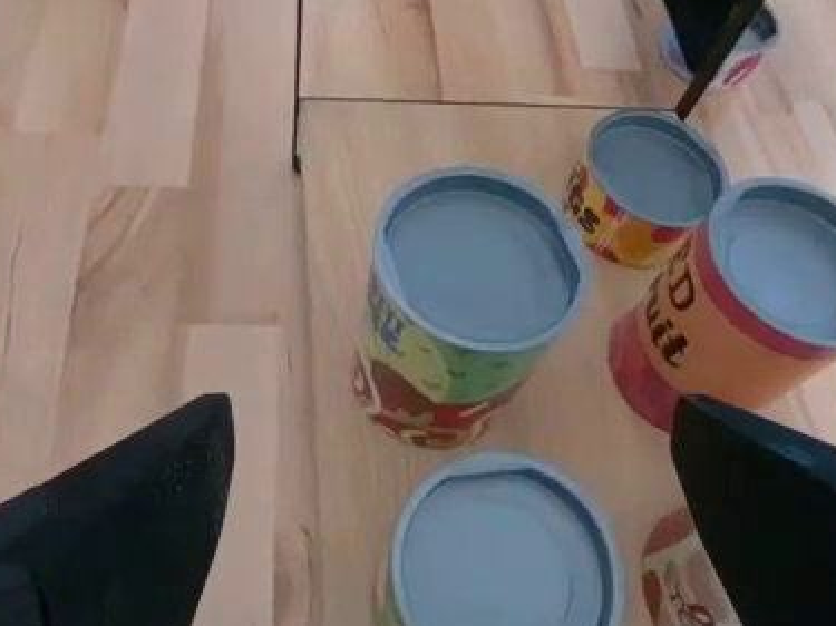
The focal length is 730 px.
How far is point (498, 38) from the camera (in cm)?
45.2
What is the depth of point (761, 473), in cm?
8.7
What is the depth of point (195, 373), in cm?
31.6
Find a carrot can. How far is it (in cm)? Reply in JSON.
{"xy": [647, 179], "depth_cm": 31.1}
